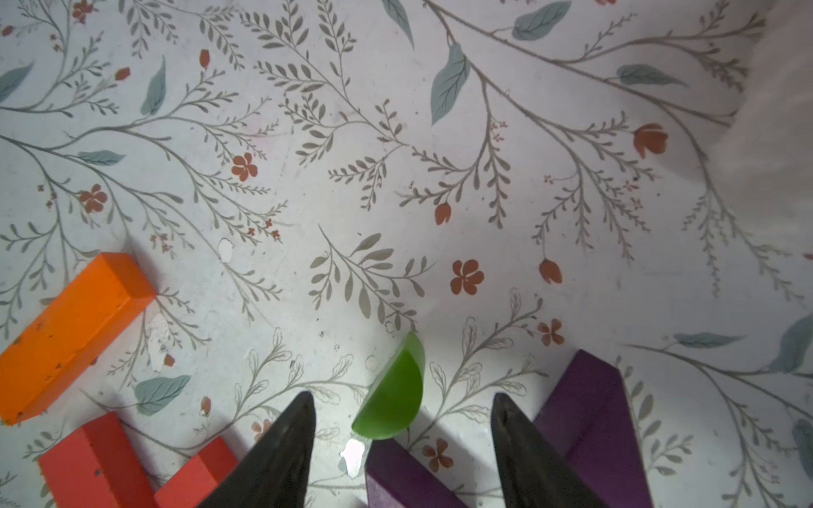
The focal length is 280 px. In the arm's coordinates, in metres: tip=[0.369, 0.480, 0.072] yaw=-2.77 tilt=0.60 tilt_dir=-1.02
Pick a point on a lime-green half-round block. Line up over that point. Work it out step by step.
Lime-green half-round block: pixel (394, 396)
Going straight down, the gripper lands at: (409, 396)
Gap right in the picture ≈ -0.005 m
Gap up in the picture ≈ 0.000 m
Picture right, in the arm's axes = (cos(yaw), sin(yaw)) = (cos(-2.77), sin(-2.77)) = (-0.932, -0.363)
Picture up, in the arm's axes = (-sin(yaw), cos(yaw)) = (0.363, -0.932)
Move = gap right × picture right + gap up × picture up = -0.005 × (-0.932, -0.363) + 0.000 × (0.363, -0.932) = (0.005, 0.002) m
Goal = tip + move = (0.369, 0.480) + (0.005, 0.002) = (0.374, 0.482) m
Length of the move = √(0.005² + 0.002²) = 0.005 m
Lined up to begin with (within 0.02 m)? 0.005 < 0.02, so yes
